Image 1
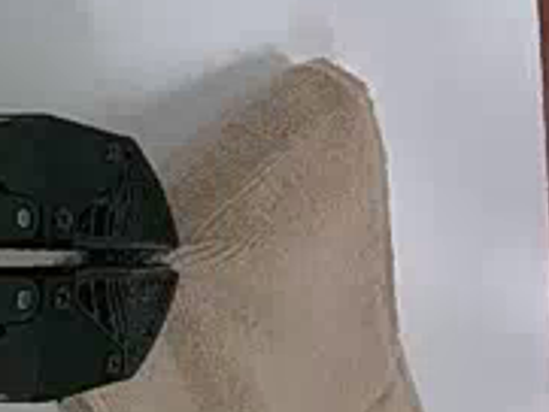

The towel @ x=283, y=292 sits 287 millimetres from the camera.
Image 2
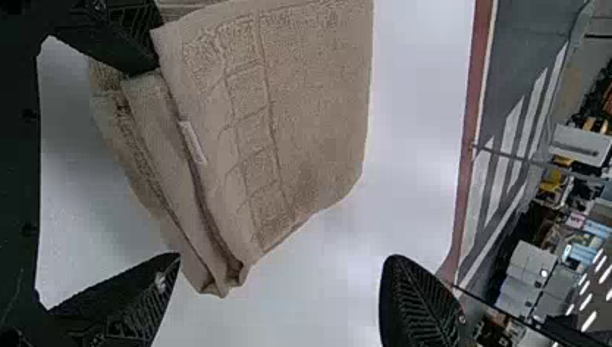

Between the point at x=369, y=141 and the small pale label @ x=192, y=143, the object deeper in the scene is the point at x=369, y=141.
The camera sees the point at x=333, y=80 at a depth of 243 millimetres.
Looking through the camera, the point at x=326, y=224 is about 377 millimetres away.
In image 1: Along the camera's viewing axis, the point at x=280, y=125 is 279 millimetres out.
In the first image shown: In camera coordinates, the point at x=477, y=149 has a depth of 434 millimetres.
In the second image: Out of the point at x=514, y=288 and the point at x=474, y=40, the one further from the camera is the point at x=514, y=288.
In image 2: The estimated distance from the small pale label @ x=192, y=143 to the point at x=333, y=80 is 121 millimetres.
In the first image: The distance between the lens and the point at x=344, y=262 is 312 millimetres.
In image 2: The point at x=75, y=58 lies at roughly 160 millimetres from the camera.
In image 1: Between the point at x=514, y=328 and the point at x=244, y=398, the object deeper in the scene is the point at x=514, y=328.
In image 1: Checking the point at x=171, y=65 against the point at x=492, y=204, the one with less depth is the point at x=171, y=65.
